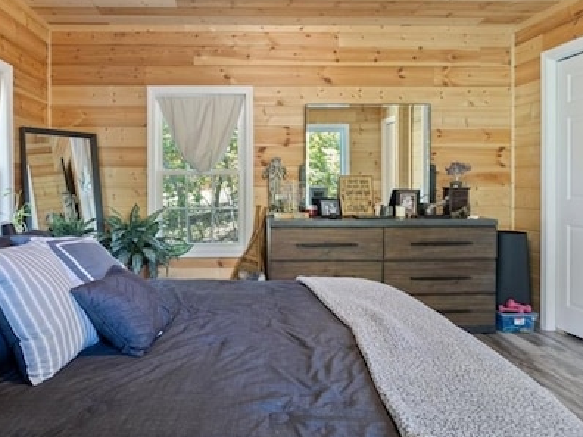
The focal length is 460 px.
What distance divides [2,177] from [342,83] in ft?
8.97

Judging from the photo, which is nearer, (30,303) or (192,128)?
(30,303)

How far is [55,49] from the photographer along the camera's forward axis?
360cm

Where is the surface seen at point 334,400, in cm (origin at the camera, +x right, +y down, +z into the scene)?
(10, 43, 112)

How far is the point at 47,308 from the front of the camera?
1.21 meters

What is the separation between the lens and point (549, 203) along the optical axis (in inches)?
150

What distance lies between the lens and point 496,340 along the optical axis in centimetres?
356

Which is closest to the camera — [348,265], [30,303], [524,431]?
[524,431]

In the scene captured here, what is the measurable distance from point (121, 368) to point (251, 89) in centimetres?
299

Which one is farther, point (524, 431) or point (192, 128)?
point (192, 128)

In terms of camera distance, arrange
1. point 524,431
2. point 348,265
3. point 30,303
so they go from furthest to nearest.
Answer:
point 348,265
point 30,303
point 524,431

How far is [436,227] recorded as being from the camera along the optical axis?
3584 mm

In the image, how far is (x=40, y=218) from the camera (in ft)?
10.3

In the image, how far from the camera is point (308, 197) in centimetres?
390

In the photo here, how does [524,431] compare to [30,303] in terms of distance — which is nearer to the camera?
[524,431]

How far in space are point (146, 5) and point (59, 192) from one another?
156cm

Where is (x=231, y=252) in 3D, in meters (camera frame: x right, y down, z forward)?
(-0.53, 0.29, 3.91)

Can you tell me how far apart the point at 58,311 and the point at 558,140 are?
3.76 meters

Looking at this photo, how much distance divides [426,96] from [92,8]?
2810mm

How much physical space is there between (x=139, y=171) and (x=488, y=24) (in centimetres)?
317

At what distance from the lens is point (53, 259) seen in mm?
1422

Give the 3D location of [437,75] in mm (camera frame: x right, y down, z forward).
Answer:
(1219, -1219, 4050)

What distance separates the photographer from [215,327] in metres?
1.63
